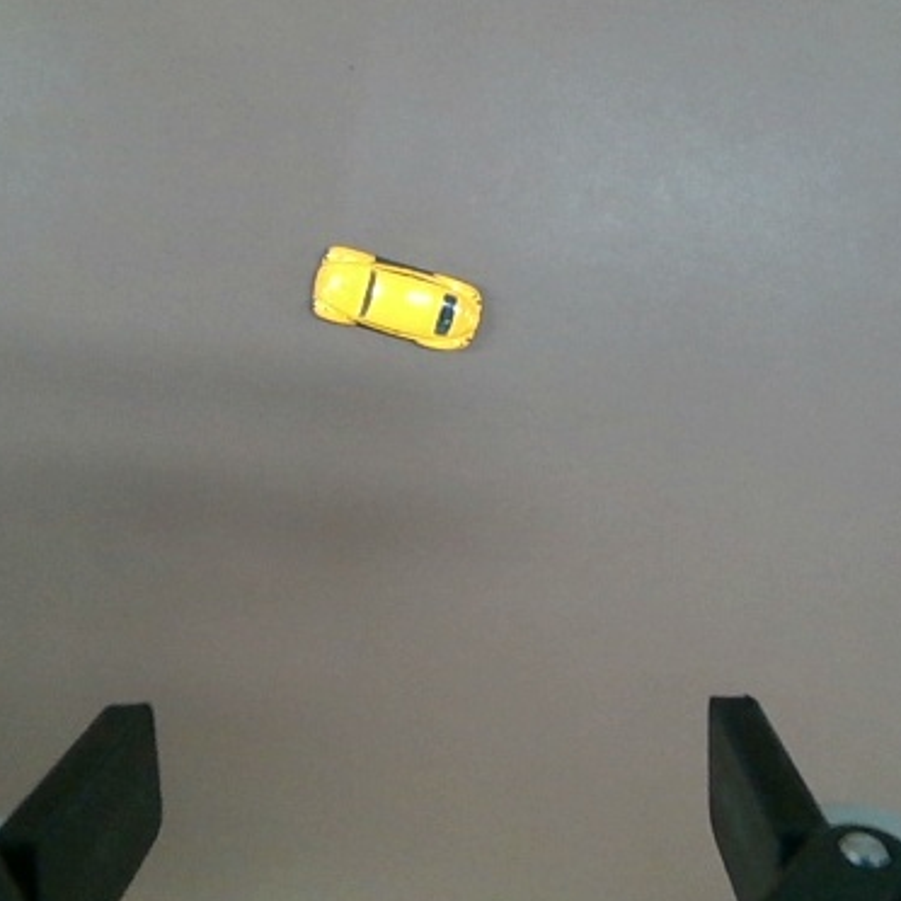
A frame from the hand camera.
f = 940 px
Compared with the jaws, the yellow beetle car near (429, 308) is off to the left.
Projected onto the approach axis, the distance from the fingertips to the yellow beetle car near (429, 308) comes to 0.42 m.
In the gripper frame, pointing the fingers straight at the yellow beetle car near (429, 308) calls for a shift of 0.03 m to the left and 0.05 m up.
